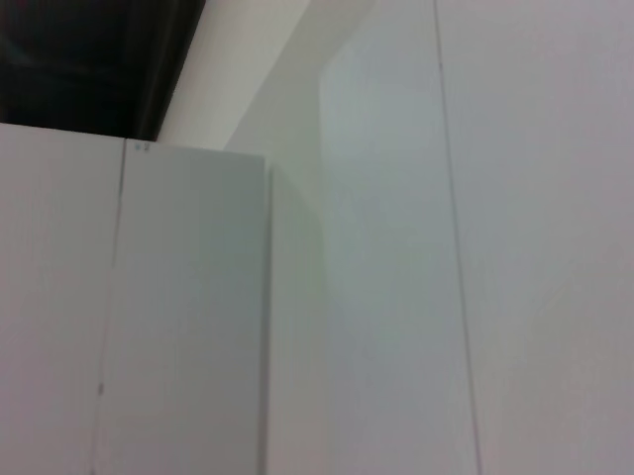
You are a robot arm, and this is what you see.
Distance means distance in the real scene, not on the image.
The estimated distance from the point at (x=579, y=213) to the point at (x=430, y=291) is 26.4 cm.
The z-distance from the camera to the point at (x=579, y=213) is 59.5 cm.
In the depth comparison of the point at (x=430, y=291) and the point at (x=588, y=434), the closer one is the point at (x=588, y=434).
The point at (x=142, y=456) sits 139.5 cm from the camera.
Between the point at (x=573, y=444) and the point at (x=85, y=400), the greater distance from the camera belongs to the point at (x=85, y=400).
